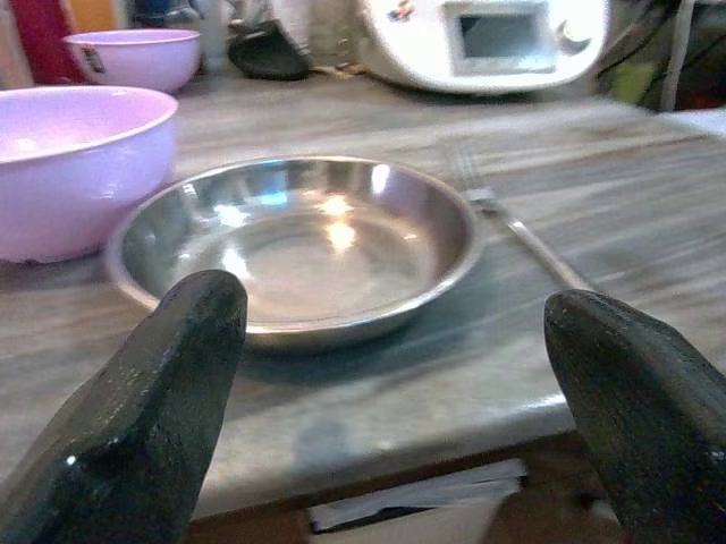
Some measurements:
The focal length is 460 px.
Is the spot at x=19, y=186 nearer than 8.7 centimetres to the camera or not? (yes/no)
no
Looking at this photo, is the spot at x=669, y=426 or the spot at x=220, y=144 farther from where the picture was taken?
spot at x=220, y=144
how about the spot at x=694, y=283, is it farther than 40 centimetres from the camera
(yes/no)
no
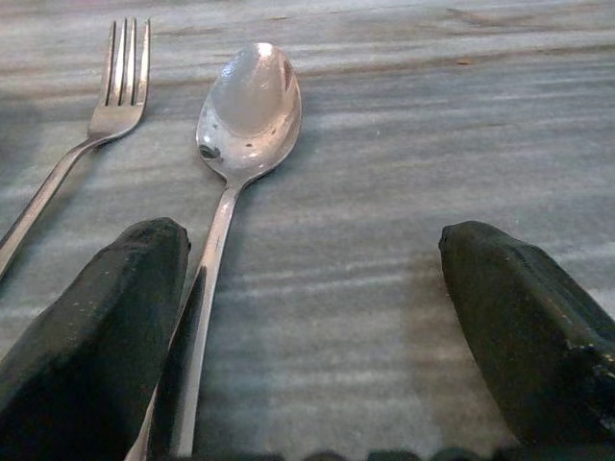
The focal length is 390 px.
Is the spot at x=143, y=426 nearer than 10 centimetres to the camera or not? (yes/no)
yes
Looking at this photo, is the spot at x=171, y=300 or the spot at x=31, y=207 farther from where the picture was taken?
spot at x=31, y=207
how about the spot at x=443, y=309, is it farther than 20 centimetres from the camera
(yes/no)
no
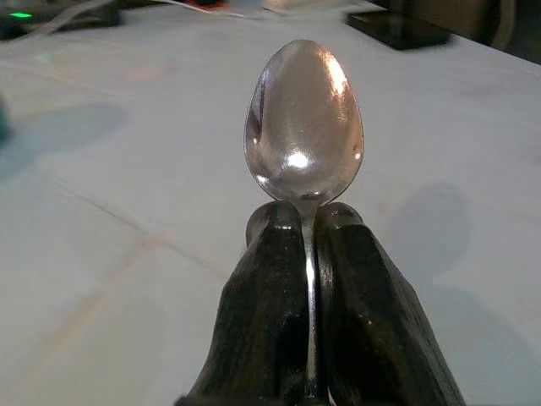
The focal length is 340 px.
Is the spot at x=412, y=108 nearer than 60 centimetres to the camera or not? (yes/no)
yes
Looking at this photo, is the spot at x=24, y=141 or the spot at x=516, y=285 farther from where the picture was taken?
spot at x=24, y=141
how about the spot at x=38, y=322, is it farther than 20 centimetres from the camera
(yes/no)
no
